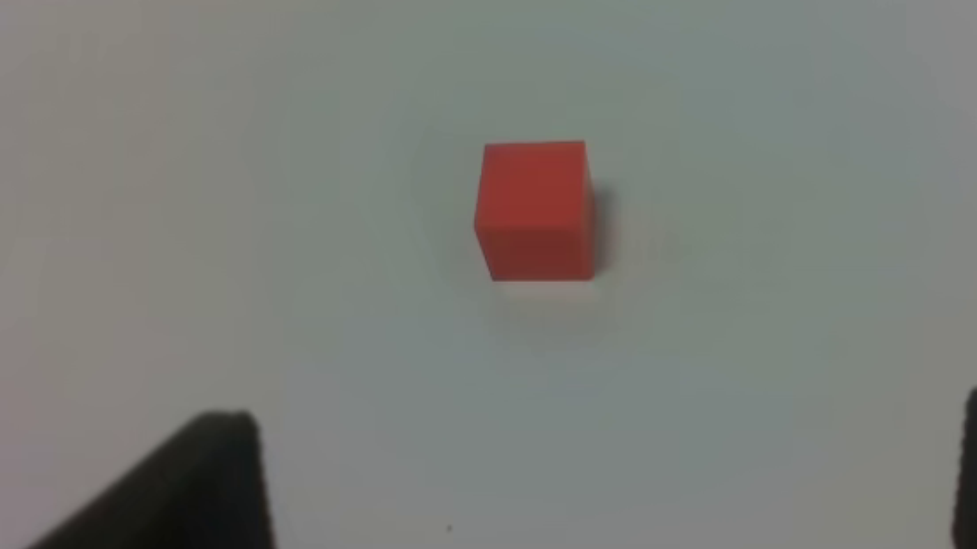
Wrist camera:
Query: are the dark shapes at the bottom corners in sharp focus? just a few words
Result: no, they're blurry
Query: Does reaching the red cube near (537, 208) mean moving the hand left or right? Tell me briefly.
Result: Left, as far as I can tell.
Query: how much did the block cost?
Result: can't tell from the photo
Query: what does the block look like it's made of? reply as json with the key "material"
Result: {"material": "plastic or painted wood"}
